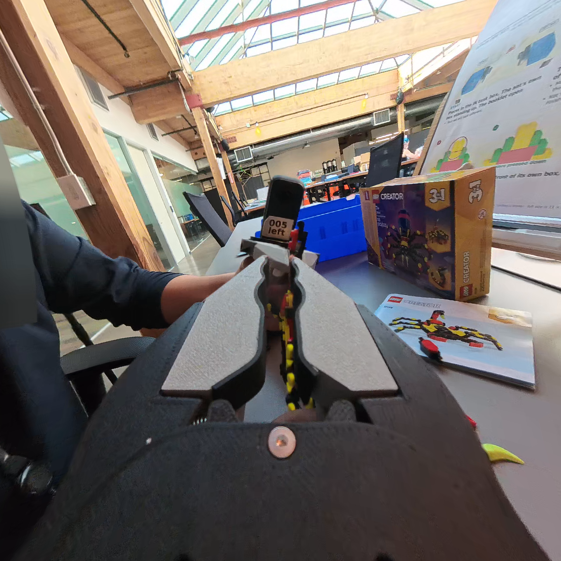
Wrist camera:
So which is further, the spot at (524, 230) or the spot at (18, 147)?
=> the spot at (18, 147)
For this image, determine the depth of the spot at (476, 144). Roughly is fine.
=> 31 cm
Which is more close to camera, the spot at (131, 202) or the spot at (206, 204)?
=> the spot at (131, 202)
please estimate depth for the spot at (438, 191)
Roughly is fine.
=> 25 cm
What's the distance between the spot at (206, 204) and the spot at (131, 202)? Roughly is fine.
=> 41 cm
If I drew a straight line from the spot at (476, 144) to the spot at (438, 191), how long would it be? Roughly is fine.
=> 14 cm
depth of the spot at (440, 188)
Roughly is fine.
=> 24 cm
